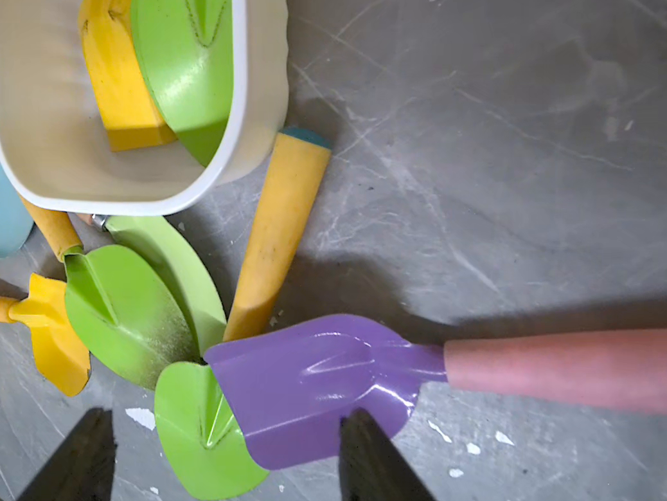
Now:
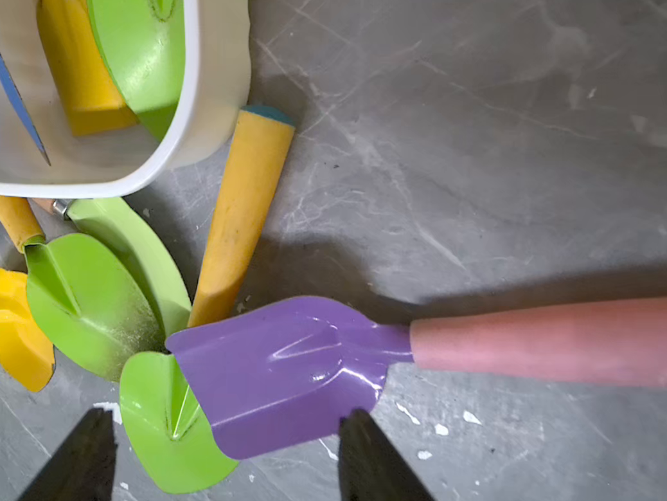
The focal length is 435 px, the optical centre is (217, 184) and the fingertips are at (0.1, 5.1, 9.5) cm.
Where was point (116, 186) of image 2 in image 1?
[161, 205]
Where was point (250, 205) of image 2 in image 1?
[288, 224]
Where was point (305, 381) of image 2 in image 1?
[337, 396]
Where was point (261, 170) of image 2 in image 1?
[298, 191]
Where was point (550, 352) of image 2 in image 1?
[584, 377]
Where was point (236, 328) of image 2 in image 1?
[272, 343]
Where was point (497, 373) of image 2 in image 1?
[531, 395]
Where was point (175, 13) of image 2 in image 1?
[217, 40]
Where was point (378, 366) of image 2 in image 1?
[411, 384]
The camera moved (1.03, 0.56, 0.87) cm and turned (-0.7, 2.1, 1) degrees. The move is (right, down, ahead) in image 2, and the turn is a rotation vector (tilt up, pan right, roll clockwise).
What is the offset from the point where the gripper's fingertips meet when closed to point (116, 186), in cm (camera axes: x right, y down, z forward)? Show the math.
Match in image 1: (161, 205)
Lens distortion: small
Without the rotation = (161, 205) rotated by (0.7, -2.1, -1) degrees = (145, 201)
Disparity in x = 145 - 116 = 29 px
Pixels from centre = 145 - 217 = -72 px
Depth = (focal length × move right - pixels from centre × move ahead) / disparity = (435 × 1.03 - (-72) × 0.87) / 29 = (448.05 - (-62.64)) / 29 = 510.69 / 29 = 17.6 cm
Right of the camera = (x - centre x) × depth / focal length = (116 - 217) × 17.6 / 435 = -4.1 cm
Down from the camera = (y - centre y) × depth / focal length = (186 - 184) × 17.6 / 435 = 0.1 cm
Offset = (right, down, depth) - fingertips = (-4.1, 0.1, 17.6) - (0.1, 5.1, 9.5) = (-4.2, -5.0, 8.1) cm
Is that point where the fingertips would close? no
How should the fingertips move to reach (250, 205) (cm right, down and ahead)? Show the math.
Match in image 1: (288, 224)
Lens distortion: small
Without the rotation = (288, 224) rotated by (0.7, -2.1, -1) degrees = (272, 217)
Disparity in x = 272 - 250 = 22 px
Pixels from centre = 272 - 217 = 55 px
Depth = (focal length × move right - pixels from centre × move ahead) / disparity = (435 × 1.03 - 55 × 0.87) / 22 = (448.05 - 47.85) / 22 = 400.2 / 22 = 18.2 cm
Right of the camera = (x - centre x) × depth / focal length = (250 - 217) × 18.2 / 435 = 1.4 cm
Down from the camera = (y - centre y) × depth / focal length = (205 - 184) × 18.2 / 435 = 0.9 cm
Offset = (right, down, depth) - fingertips = (1.4, 0.9, 18.2) - (0.1, 5.1, 9.5) = (1.3, -4.2, 8.7) cm
Is that point where the fingertips would close? no
